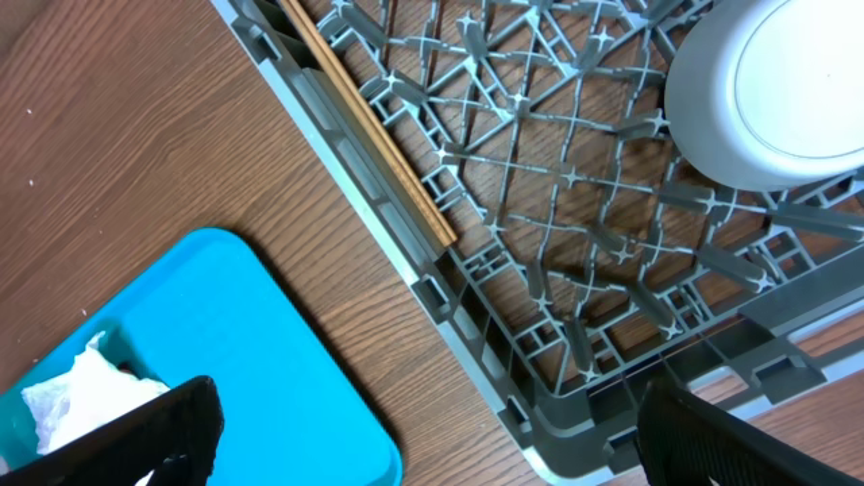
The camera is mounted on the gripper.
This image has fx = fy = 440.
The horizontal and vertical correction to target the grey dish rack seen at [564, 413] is 10 cm to the right and 18 cm down.
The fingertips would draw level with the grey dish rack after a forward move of 17 cm.
